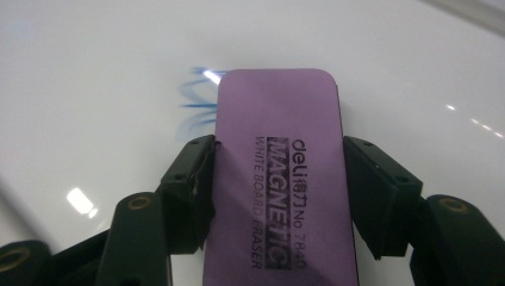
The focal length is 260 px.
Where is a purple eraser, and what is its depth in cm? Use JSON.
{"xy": [281, 241], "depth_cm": 7.9}
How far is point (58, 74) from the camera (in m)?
0.15
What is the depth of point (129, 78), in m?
0.15
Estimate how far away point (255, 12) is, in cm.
16.2
